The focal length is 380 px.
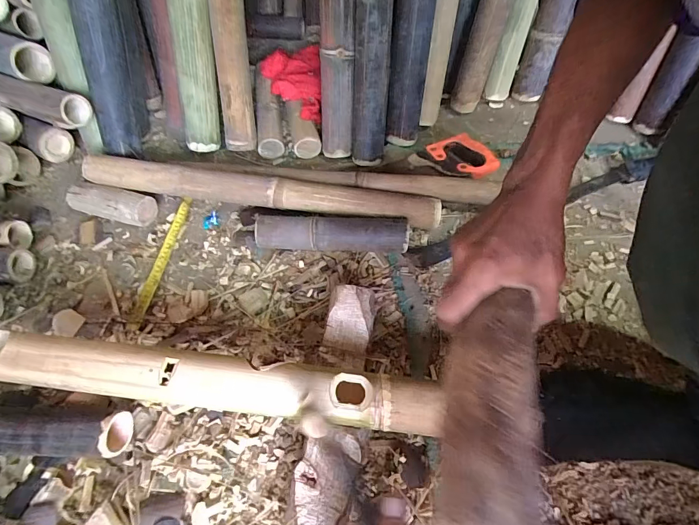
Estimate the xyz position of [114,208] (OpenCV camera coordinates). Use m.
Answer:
(-0.423, -0.096, 0.679)

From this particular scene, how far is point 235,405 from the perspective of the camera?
45.9cm

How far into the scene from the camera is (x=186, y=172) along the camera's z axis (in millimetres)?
678

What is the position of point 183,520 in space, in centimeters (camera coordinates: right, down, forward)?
(-20.4, 31.8, 46.5)

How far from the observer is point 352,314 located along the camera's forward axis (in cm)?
55.2

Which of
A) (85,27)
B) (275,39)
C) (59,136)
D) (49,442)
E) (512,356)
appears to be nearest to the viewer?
(512,356)

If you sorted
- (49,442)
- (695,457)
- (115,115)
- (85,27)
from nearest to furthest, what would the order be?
(695,457)
(49,442)
(85,27)
(115,115)

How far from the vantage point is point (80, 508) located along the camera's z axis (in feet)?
1.560

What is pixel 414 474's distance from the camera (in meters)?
0.478

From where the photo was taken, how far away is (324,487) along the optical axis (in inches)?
17.40

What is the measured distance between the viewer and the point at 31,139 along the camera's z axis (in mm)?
750

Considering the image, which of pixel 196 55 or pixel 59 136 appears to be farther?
pixel 59 136

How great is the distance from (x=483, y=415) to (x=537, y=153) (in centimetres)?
22.7

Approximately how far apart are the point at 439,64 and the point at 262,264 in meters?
0.534

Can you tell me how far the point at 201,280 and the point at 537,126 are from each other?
0.552 metres

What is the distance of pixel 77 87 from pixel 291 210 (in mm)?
446

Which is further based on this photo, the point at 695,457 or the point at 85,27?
the point at 85,27

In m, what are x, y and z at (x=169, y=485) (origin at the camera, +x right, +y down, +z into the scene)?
(-0.233, 0.288, 0.487)

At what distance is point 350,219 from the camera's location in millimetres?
653

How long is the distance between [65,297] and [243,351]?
1.105 feet

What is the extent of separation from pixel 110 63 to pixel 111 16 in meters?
0.074

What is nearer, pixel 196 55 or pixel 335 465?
pixel 335 465

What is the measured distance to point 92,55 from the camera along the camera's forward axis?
628 millimetres
